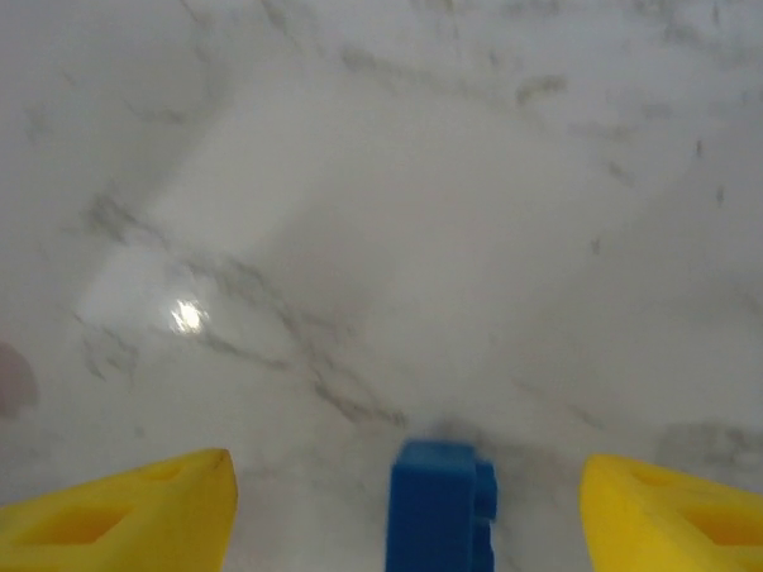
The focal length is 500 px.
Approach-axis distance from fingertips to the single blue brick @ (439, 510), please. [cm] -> 1.0 cm
